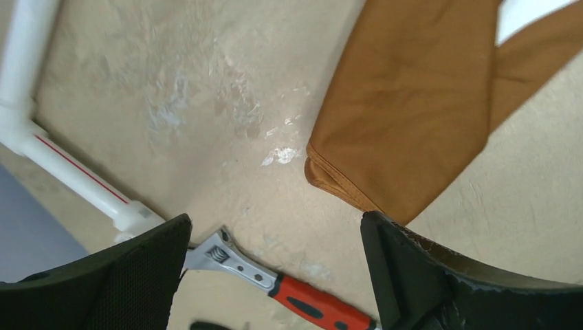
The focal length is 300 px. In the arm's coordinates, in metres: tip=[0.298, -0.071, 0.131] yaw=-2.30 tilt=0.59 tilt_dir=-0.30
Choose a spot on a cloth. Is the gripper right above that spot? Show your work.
Cloth: at (427, 87)
Spot straight below the gripper: (316, 166)
Offset right in the image ≈ 0.074 m
Offset up in the image ≈ 0.061 m
Image right, in the arm's axes = (cos(yaw), sin(yaw)) = (cos(-2.30), sin(-2.30)) = (-0.666, -0.746)
Image up, in the arm's axes = (-sin(yaw), cos(yaw)) = (0.746, -0.666)
Move = offset right × image right + offset up × image up = 0.074 × (-0.666, -0.746) + 0.061 × (0.746, -0.666) = (-0.004, -0.096) m
Target = tip + move = (0.298, -0.071) + (-0.004, -0.096) = (0.294, -0.167) m
Distance to move = √((-0.004)² + (-0.096)²) = 0.096 m
Lined up (within 0.02 m)? 0.096 ≥ 0.02, so no
